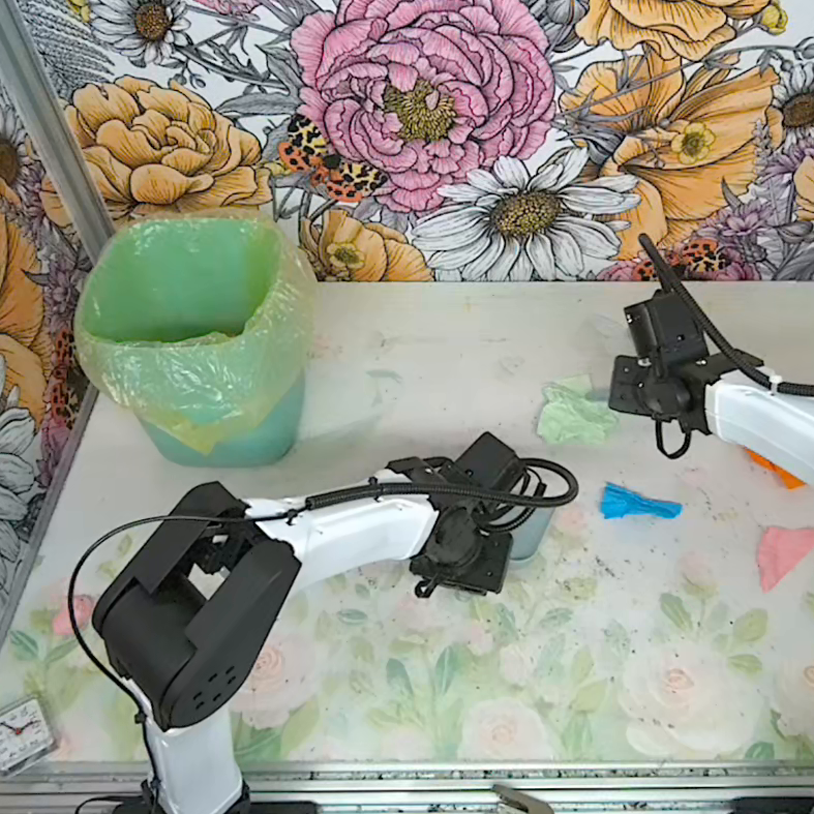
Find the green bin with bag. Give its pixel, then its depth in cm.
(187, 322), 106.0 cm
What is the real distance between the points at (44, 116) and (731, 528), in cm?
100.5
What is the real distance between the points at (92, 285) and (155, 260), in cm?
9.3
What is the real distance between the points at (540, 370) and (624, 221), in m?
0.269
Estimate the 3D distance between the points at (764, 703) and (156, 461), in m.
0.777
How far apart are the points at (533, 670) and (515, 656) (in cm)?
2.6
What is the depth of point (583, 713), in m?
0.835
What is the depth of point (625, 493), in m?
0.989
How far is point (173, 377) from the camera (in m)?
0.809
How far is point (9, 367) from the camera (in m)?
0.956
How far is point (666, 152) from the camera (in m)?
1.087
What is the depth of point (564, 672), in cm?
86.3
